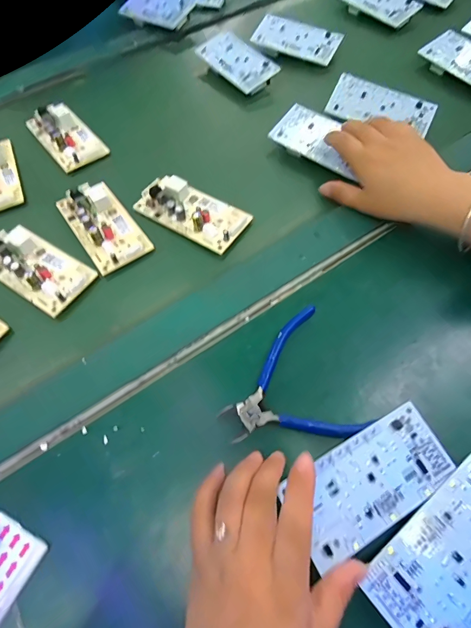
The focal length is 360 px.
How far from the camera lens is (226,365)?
299 mm

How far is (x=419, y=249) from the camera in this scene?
0.327 m

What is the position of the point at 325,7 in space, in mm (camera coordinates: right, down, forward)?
(138, -469, 544)

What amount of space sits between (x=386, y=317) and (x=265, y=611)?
226mm

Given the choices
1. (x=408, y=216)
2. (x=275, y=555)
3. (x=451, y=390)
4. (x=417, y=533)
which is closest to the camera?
(x=275, y=555)

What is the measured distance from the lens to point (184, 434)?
0.270m

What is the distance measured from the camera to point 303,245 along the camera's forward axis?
1.103 ft

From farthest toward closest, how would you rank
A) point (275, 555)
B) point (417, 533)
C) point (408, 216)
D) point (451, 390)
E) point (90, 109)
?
point (90, 109), point (408, 216), point (451, 390), point (417, 533), point (275, 555)

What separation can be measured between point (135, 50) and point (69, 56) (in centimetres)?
10.1

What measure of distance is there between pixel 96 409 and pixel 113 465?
0.143 ft

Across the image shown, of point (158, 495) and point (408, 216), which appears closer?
point (158, 495)

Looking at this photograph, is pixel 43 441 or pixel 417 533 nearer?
pixel 417 533

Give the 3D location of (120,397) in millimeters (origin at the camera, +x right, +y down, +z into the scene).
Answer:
(-90, 66, 279)

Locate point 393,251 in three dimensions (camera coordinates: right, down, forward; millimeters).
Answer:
(147, -58, 330)

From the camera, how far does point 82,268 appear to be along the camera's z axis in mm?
338

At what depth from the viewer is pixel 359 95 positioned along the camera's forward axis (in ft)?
1.331

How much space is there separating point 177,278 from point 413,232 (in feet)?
0.736

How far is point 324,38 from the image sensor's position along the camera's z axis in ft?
1.547

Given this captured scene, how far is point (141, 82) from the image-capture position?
1.571 ft

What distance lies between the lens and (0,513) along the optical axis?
246 mm

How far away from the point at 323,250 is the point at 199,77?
1.016 feet

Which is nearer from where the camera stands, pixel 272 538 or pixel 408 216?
pixel 272 538

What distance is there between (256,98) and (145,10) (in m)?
0.249
